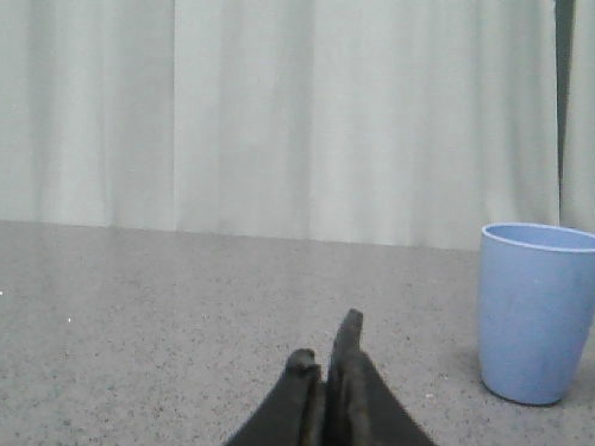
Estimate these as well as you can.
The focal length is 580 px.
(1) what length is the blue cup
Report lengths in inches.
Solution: Roughly 4.8 in at its longest.
